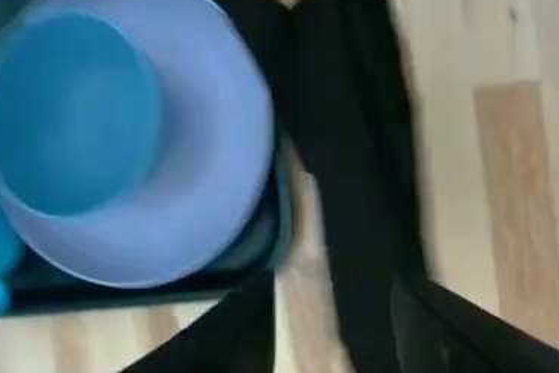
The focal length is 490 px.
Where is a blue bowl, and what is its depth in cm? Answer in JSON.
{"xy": [72, 112], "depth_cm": 39.9}
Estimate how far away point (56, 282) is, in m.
0.441
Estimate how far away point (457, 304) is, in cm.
8.5
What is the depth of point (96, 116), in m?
0.402
